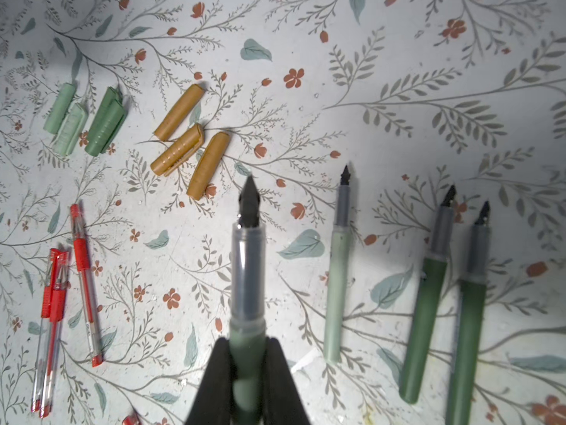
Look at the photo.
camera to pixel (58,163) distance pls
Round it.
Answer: 11in.
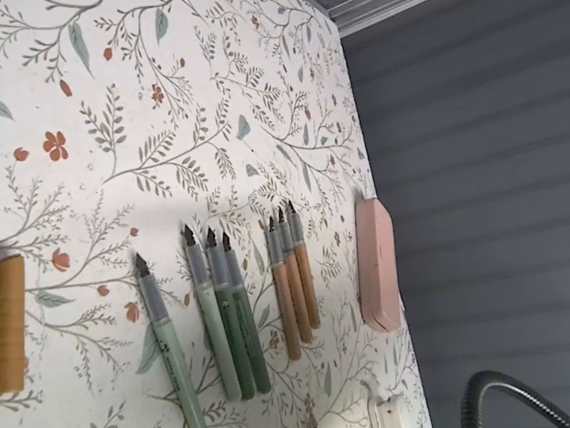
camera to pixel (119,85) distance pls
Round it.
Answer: 13in.
